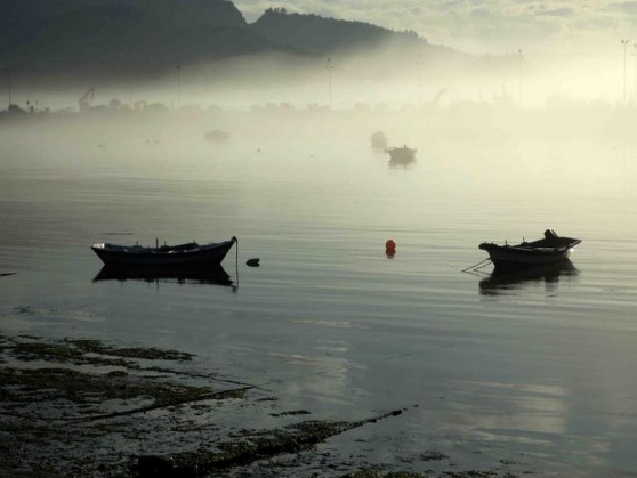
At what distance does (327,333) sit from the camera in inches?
1866

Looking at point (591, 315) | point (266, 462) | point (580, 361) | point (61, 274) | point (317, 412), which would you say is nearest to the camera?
point (266, 462)

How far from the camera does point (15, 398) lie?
33.9 metres

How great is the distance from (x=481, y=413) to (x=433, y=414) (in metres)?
1.44

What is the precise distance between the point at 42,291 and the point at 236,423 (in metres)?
30.1

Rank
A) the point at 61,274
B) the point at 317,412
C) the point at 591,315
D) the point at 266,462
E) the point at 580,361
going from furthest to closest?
1. the point at 61,274
2. the point at 591,315
3. the point at 580,361
4. the point at 317,412
5. the point at 266,462

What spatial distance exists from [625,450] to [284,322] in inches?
857

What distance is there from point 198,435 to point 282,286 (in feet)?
102

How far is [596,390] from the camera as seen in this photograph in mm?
37433

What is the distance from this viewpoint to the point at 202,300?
56945 millimetres

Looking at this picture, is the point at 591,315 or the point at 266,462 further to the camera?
the point at 591,315

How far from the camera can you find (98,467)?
90.8 ft

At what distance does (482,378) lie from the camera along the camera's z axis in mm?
39081

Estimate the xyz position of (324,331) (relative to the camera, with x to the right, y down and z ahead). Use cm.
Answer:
(26, 382, 4792)

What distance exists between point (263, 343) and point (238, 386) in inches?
318

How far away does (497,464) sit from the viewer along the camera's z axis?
28985 mm

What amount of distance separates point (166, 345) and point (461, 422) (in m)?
15.1

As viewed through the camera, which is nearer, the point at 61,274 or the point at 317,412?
the point at 317,412

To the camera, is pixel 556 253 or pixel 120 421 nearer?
pixel 120 421

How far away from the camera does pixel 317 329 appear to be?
1906 inches

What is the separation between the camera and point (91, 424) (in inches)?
1232

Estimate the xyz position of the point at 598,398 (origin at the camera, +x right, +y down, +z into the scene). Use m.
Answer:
(8.76, 4.99, 36.34)

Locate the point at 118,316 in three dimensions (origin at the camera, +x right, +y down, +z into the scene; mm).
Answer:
(-8980, 3480, 51851)
